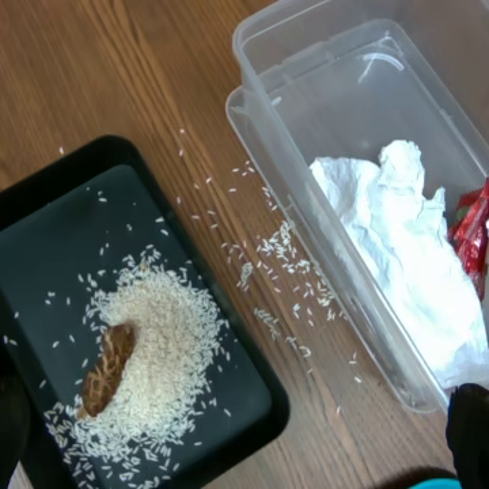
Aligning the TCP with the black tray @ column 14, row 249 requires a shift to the left.
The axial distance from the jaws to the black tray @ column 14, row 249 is twenty-seven centimetres.
